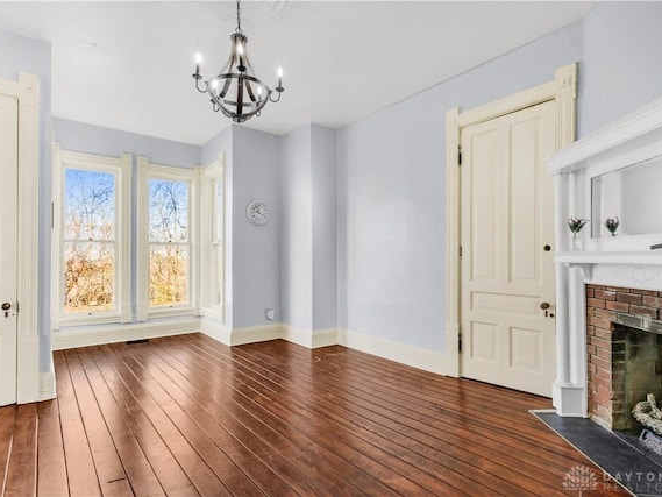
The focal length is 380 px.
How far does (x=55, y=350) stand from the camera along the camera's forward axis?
4838 mm

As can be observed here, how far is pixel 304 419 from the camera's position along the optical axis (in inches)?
113

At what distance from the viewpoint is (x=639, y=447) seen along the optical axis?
2.38 metres

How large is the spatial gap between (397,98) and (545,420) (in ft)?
11.4

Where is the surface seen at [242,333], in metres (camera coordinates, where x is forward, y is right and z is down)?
(5.29, -1.25, 1.19)

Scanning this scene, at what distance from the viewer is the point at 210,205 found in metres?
6.22

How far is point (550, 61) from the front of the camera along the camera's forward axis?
3203mm

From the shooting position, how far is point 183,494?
1943 millimetres

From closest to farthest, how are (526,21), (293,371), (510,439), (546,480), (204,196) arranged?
(546,480)
(510,439)
(526,21)
(293,371)
(204,196)

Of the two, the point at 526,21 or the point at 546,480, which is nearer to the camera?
the point at 546,480

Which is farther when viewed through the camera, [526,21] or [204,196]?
[204,196]

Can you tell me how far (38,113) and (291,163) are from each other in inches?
122

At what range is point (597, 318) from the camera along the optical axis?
2.79 m

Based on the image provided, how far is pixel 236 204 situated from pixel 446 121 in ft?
9.71

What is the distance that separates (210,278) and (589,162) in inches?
209

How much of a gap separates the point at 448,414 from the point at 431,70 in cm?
315

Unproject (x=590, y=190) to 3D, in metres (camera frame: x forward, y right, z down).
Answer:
(2.79, 1.86, -0.42)

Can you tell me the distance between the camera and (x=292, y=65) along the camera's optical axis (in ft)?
12.0

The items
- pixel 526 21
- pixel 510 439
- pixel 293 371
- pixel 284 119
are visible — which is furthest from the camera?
pixel 284 119

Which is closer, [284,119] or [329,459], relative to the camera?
[329,459]

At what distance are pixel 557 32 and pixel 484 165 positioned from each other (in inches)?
46.2

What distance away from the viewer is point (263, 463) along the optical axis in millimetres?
2250

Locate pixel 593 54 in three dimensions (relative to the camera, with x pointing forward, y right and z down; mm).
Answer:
(2887, 1955, -1448)
